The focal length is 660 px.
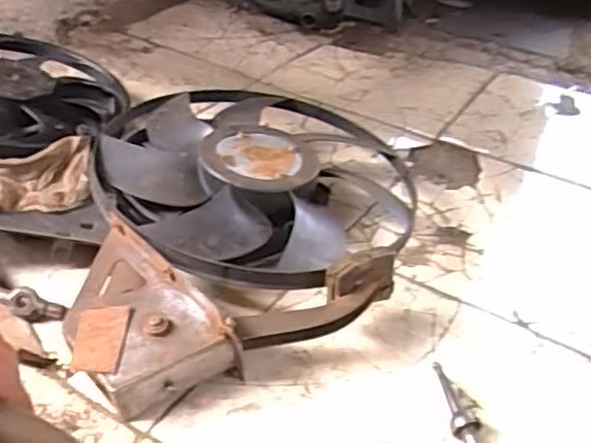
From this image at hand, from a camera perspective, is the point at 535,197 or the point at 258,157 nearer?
the point at 258,157

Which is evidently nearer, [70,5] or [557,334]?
[557,334]

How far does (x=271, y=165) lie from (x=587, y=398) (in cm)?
48.3

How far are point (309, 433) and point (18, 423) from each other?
0.432 m

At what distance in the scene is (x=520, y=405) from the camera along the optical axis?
2.428ft

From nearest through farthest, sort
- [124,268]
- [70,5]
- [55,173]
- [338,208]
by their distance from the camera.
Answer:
[124,268] < [55,173] < [338,208] < [70,5]

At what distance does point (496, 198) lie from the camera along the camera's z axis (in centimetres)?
108.1

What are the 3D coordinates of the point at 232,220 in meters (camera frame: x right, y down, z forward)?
(-0.081, -0.001, 0.847)

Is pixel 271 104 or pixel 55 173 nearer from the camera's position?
pixel 55 173

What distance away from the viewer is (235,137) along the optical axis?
961 mm

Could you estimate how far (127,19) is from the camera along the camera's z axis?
157.2 centimetres

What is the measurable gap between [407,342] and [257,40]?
3.027 feet

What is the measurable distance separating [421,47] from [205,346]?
104.8 centimetres

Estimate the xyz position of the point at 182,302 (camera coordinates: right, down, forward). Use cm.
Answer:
(-12.6, 9.0, 72.9)

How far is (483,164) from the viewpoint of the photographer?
3.741 feet

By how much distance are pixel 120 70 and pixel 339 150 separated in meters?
0.508

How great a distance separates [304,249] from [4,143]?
461mm

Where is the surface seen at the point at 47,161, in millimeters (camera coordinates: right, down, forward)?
(-352, -86, 921)

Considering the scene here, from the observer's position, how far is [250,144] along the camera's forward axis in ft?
3.135

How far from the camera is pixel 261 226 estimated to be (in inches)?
33.31

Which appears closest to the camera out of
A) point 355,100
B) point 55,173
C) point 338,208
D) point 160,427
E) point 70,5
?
point 160,427

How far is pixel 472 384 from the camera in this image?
0.759m

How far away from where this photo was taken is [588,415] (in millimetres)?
733
